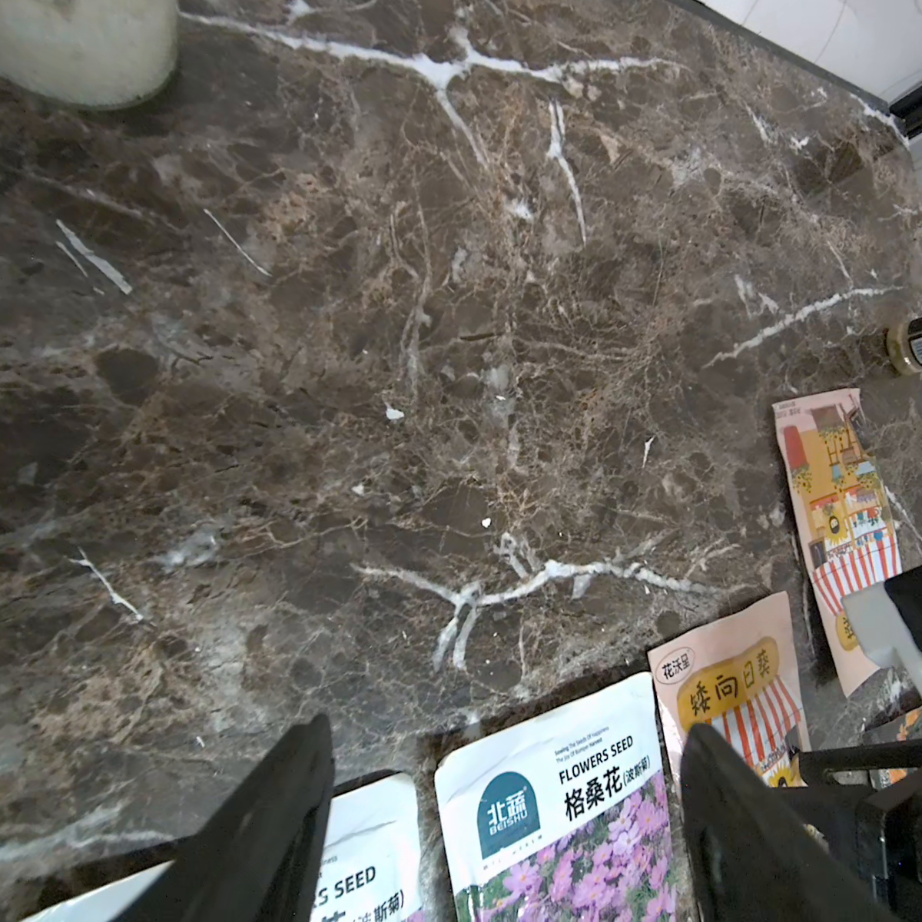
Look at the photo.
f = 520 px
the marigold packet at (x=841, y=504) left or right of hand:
right
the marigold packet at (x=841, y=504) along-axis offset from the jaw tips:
23 centimeters
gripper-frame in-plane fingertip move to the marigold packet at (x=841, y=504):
23 centimeters right and 9 centimeters down
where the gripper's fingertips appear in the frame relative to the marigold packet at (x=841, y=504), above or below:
below
